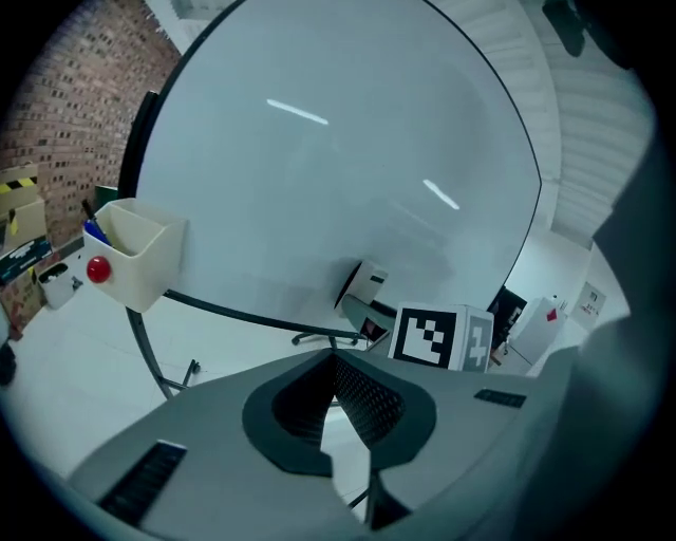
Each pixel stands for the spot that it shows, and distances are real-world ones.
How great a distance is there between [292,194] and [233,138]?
11.6cm

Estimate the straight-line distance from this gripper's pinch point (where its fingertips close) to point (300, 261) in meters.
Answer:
0.174

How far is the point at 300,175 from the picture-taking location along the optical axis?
0.209 m

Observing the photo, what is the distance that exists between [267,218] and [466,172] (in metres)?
0.414

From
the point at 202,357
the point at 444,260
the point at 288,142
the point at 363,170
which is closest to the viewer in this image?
the point at 288,142

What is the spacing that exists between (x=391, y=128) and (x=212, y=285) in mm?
397

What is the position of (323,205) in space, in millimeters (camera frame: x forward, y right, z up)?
(235, -15, 88)

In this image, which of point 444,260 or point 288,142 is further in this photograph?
point 444,260

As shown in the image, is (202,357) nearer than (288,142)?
No

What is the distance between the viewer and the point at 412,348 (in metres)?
0.135

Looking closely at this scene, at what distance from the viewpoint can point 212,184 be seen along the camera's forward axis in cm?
18.0

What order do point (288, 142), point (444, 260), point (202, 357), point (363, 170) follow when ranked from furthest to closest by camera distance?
point (202, 357), point (444, 260), point (363, 170), point (288, 142)

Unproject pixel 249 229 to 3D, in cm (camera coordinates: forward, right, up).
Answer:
(22.0, -12.5, 5.0)

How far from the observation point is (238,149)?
17.1 centimetres

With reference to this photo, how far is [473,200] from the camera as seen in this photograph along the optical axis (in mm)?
300

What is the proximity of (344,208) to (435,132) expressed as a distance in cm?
23.4

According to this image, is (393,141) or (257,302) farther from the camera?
(257,302)

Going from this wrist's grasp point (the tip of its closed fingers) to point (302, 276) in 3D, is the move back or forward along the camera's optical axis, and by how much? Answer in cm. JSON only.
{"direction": "forward", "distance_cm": 16.4}

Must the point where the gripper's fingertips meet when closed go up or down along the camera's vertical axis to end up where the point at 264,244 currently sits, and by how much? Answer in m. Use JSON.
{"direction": "up", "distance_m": 0.082}

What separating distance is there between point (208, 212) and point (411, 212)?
0.338 metres

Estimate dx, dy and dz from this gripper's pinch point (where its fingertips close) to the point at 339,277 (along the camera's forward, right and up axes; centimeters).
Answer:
(18.3, 0.2, 2.7)

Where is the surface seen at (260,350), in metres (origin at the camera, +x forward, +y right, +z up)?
(1.055, -0.552, -0.655)

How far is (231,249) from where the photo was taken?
0.737 feet

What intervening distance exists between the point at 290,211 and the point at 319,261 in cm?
9.4

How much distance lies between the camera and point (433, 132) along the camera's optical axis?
0.217 meters

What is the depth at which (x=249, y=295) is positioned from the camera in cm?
26.2

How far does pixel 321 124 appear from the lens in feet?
0.603
